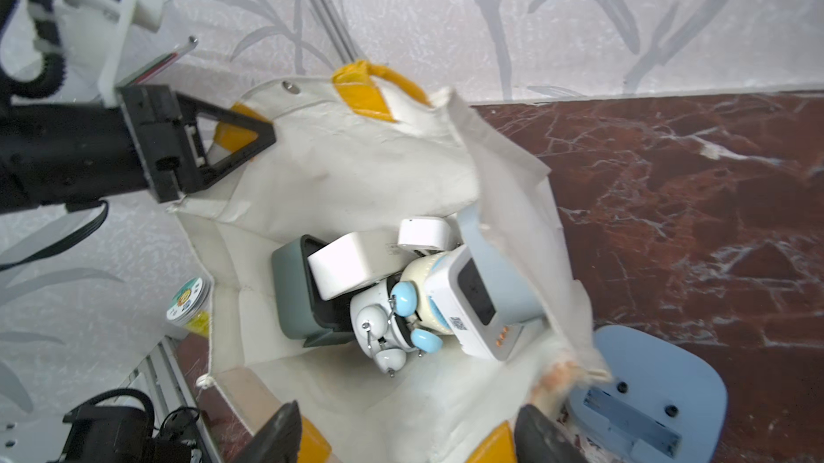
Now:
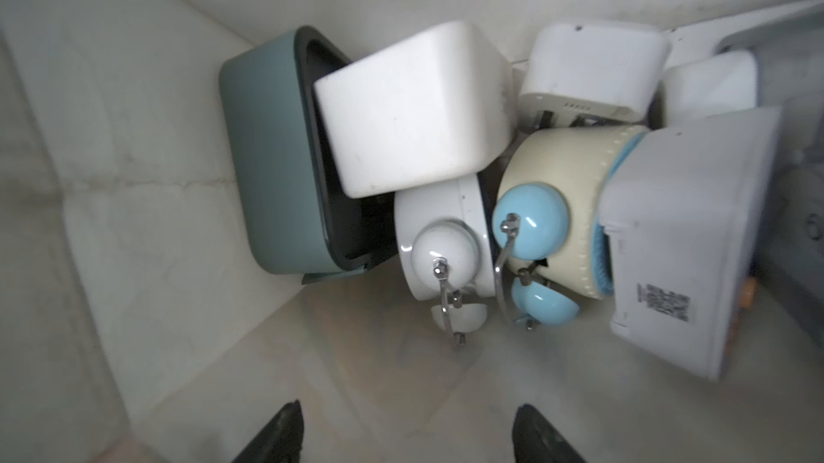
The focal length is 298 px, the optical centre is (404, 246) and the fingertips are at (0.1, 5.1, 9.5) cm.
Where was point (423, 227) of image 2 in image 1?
[361, 309]
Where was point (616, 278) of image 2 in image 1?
[441, 317]
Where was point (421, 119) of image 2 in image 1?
[346, 266]
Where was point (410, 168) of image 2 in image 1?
[344, 283]
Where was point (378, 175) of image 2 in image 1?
[334, 289]
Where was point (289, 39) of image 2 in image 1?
[298, 240]
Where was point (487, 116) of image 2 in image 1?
[372, 261]
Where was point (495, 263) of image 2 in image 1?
[395, 322]
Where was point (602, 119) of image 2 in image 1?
[431, 250]
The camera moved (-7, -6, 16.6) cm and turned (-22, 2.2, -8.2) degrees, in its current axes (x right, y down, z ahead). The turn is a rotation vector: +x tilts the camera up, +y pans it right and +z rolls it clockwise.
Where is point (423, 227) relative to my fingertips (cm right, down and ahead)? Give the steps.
Match in image 1: (361, 309)
Lens distortion: small
Corrected for the turn = (361, 309) rotated by (22, -2.2, 8.2) degrees = (349, 186)
Parallax in x = 349 − 423 = -74 px
Pixels from centre = 349 − 404 = -55 px
Depth = (focal length × move right − pixels from centre × move ahead) / parallax = (298 × (-7) − (-55) × 16.6) / (-74) = (-2086 − (-913)) / (-74) = -1173 / (-74) = 15.9 cm
Right of the camera = (x − centre x) × depth / focal length = (423 − 404) × 15.9 / 298 = 1.0 cm
Down from the camera = (y − centre y) × depth / focal length = (227 − 246) × 15.9 / 298 = -1.0 cm
From the fingertips = (right, down, depth) − fingertips = (1.0, -1.0, 15.9) − (0.1, 5.1, 9.5) = (0.9, -6.1, 6.4) cm
Between the fingers? no
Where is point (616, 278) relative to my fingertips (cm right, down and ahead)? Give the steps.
Match in image 1: (441, 317)
Lens distortion: small
Corrected for the turn = (441, 317) rotated by (22, -2.2, 8.2) degrees = (427, 205)
Parallax in x = 427 − 616 = -189 px
Pixels from centre = 427 − 404 = 23 px
Depth = (focal length × move right − pixels from centre × move ahead) / parallax = (298 × (-7) − 23 × 16.6) / (-189) = (-2086 − 381.8) / (-189) = -2467.8 / (-189) = 13.1 cm
Right of the camera = (x − centre x) × depth / focal length = (616 − 404) × 13.1 / 298 = 9.3 cm
Down from the camera = (y − centre y) × depth / focal length = (278 − 246) × 13.1 / 298 = 1.4 cm
From the fingertips = (right, down, depth) − fingertips = (9.3, 1.4, 13.1) − (0.1, 5.1, 9.5) = (9.2, -3.7, 3.6) cm
Between the fingers? no
